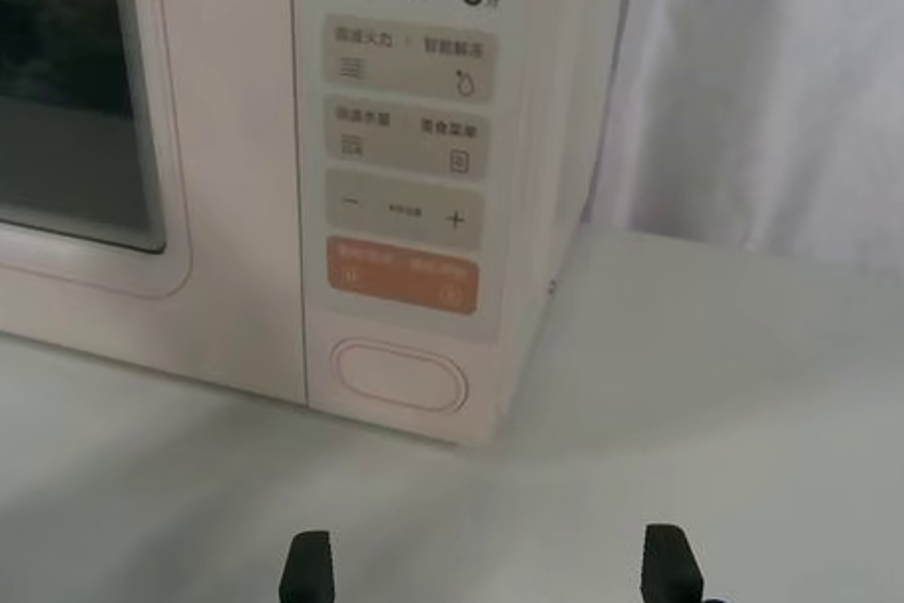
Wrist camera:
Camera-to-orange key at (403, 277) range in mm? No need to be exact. ~292 millimetres
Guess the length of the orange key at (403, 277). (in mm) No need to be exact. ~58 millimetres
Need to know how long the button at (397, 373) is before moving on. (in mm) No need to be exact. ~57 millimetres
